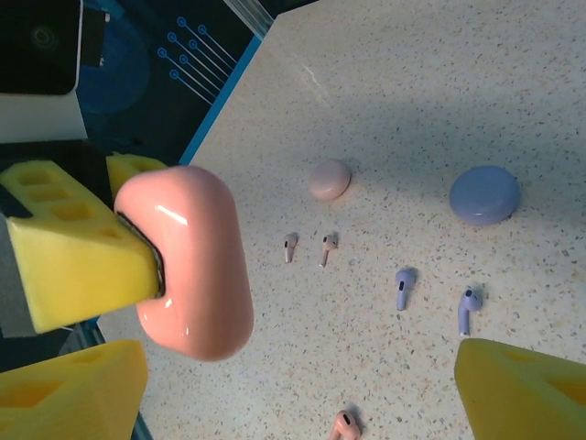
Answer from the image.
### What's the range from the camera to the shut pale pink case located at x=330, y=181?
approx. 38.7 cm

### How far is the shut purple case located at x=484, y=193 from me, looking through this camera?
approx. 26.9 cm

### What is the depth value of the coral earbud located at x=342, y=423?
approx. 26.8 cm

